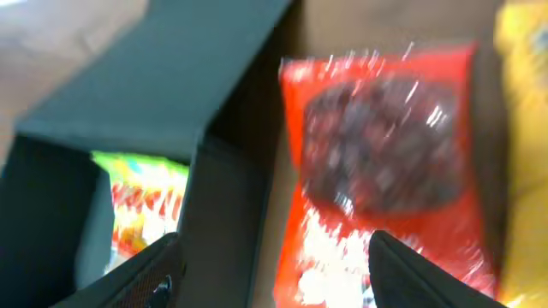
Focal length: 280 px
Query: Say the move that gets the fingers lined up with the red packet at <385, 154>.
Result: The planar move that aligns the end effector with the red packet at <385, 154> is 0.060 metres to the right and 0.010 metres up.
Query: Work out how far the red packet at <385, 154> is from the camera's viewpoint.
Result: The depth of the red packet at <385, 154> is 0.146 metres.
